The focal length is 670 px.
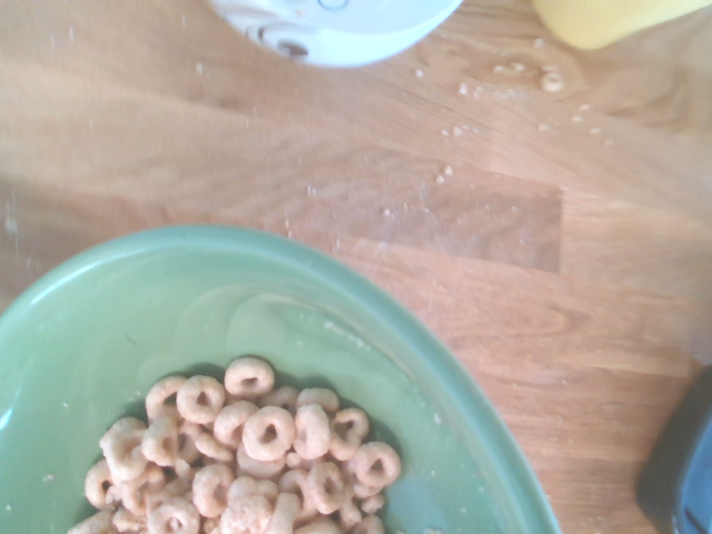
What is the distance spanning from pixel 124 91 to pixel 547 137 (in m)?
0.226

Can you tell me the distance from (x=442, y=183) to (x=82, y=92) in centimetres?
17.5

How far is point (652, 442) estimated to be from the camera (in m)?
0.384

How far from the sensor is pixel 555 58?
38.9 centimetres

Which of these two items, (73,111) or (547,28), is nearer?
(73,111)

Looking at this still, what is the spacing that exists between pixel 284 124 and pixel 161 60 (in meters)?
0.060

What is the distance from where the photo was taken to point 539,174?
376mm

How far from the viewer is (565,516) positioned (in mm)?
355

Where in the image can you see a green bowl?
(135, 324)

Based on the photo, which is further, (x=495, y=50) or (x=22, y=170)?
(x=495, y=50)

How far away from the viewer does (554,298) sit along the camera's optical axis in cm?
37.0

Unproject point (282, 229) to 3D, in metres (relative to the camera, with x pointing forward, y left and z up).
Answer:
(0.314, 0.035, 0.015)

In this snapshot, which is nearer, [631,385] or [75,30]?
[75,30]

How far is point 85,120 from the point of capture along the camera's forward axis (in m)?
0.286

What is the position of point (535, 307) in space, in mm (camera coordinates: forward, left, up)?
(365, -96, -25)

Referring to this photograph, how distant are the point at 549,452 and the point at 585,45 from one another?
0.760 ft

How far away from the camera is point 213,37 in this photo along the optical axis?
1.022 ft

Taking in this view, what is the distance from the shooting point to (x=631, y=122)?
406 mm
